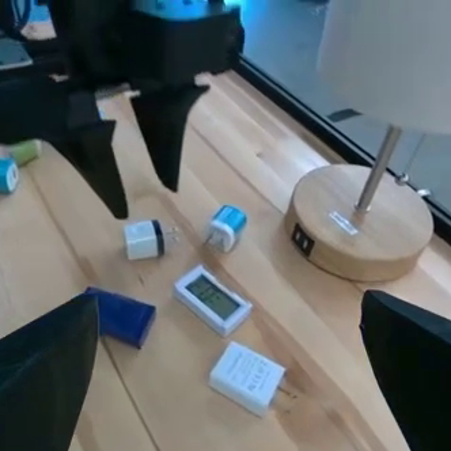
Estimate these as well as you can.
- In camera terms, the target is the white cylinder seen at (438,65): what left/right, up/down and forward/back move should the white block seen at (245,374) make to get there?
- 4.3 in to the right, 8.0 in up, 2.4 in back.
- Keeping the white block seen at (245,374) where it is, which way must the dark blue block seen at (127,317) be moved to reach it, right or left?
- Right.
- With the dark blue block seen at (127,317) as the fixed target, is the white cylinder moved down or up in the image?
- Down.
